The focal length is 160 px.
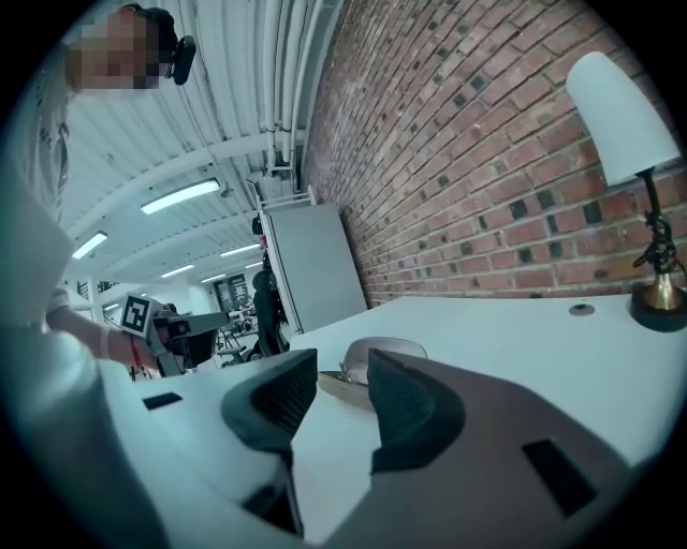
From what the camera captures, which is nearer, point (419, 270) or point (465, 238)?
point (465, 238)

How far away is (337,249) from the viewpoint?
1124 mm

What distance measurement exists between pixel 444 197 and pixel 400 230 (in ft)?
0.883

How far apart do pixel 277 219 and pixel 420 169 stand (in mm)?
893

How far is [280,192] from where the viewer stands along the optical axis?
2.321 m

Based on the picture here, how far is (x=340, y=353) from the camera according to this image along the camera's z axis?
0.421m

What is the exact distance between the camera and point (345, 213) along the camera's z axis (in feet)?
3.995

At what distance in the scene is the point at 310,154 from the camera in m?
1.558

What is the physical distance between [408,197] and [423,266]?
0.294 metres

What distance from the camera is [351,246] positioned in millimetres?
1276

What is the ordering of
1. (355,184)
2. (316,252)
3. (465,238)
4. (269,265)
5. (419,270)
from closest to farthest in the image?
1. (465,238)
2. (419,270)
3. (355,184)
4. (316,252)
5. (269,265)

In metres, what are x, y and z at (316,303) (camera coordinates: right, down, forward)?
(-0.181, 0.214, 1.037)

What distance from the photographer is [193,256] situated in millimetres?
3360

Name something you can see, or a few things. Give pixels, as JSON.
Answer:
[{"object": "case", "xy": [385, 349]}]

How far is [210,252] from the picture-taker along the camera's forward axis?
3.526 m

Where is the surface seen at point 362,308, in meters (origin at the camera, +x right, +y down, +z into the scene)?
(0.131, 0.264, 1.131)

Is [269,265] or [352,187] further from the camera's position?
[269,265]

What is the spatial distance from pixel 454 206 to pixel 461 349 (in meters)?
0.421
